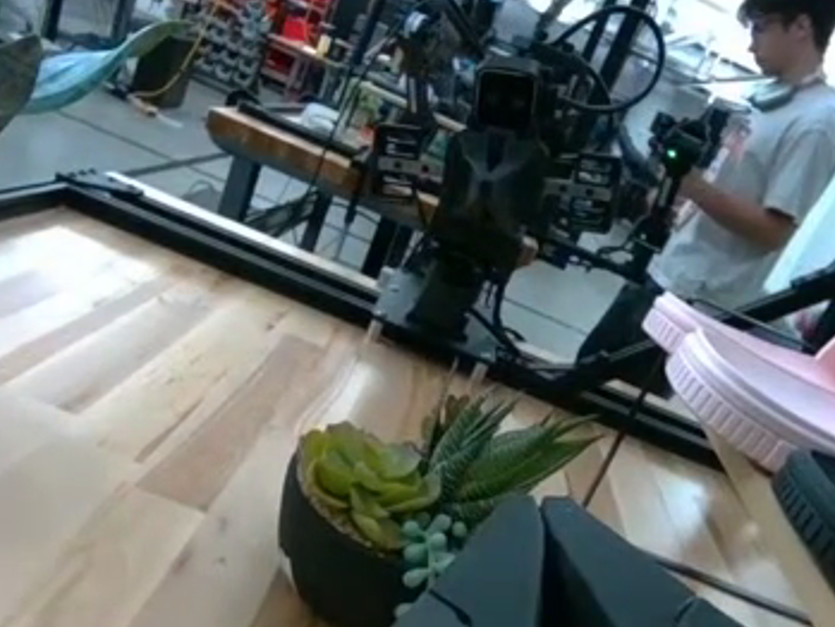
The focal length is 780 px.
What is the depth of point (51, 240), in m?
0.640
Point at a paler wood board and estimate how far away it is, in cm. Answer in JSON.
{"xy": [22, 542], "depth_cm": 32.8}
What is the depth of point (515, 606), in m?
0.073
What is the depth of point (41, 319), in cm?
51.0
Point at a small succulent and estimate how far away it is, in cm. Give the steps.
Pixel: (367, 487)
Edge pixels: (305, 438), (413, 514)
Apparent size = √((413 - 305)² + (514 - 438)²) = 132 px
True size ≈ 5.8 cm
Depth = focal length · true size / apparent size = 780 · 5.8 / 132 = 34.3 cm
